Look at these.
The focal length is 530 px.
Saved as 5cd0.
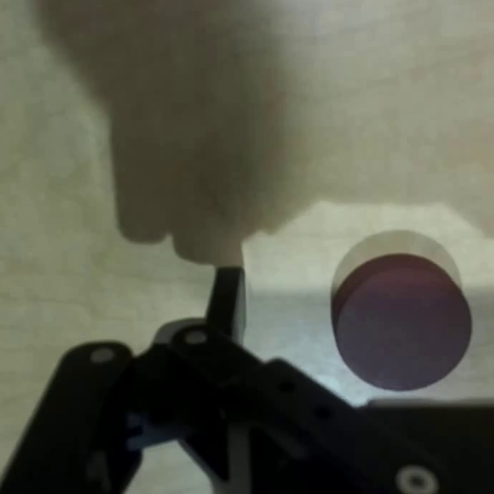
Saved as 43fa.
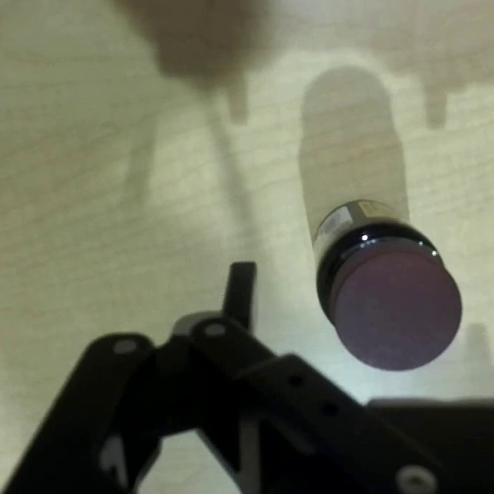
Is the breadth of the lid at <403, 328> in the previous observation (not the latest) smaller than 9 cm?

Yes.

